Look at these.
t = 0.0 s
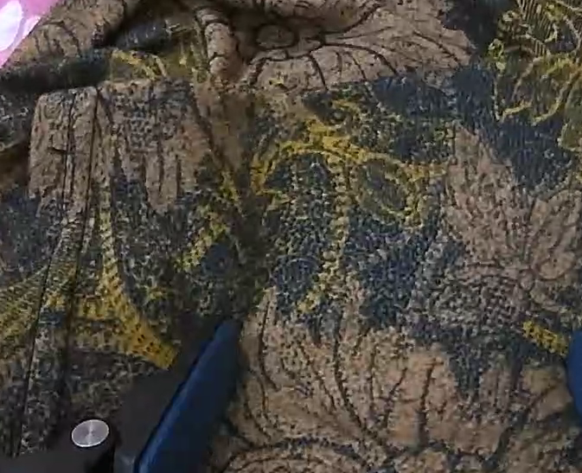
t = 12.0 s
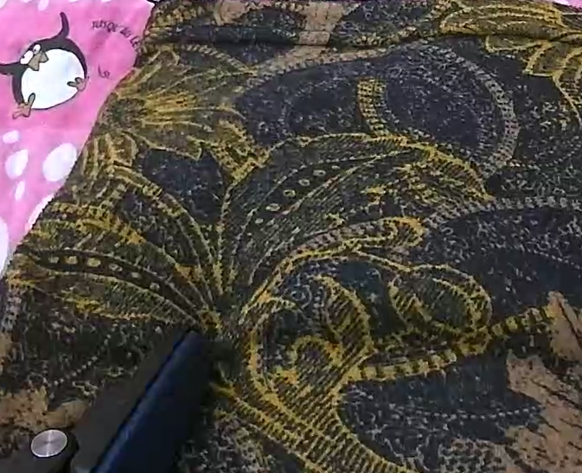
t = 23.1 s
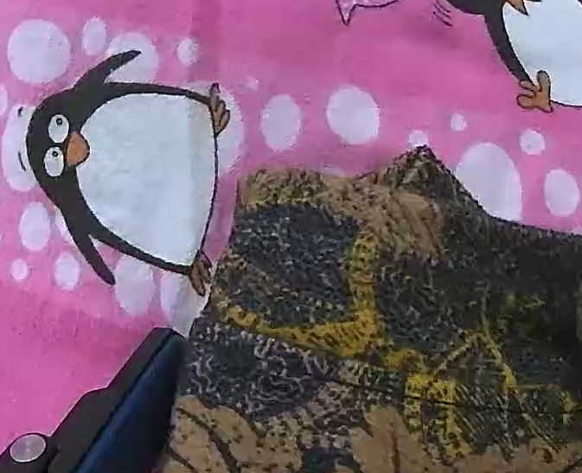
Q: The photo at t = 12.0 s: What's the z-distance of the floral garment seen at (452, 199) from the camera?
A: 125 mm
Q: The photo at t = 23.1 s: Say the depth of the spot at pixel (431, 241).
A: 99 mm
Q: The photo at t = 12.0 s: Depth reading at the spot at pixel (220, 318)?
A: 121 mm
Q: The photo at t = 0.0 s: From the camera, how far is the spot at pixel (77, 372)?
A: 110 mm
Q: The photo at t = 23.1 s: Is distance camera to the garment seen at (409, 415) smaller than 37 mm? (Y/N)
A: N
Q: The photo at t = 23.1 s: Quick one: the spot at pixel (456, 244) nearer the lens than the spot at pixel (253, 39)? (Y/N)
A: Y
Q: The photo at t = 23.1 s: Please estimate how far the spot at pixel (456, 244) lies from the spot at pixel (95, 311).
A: 76 mm
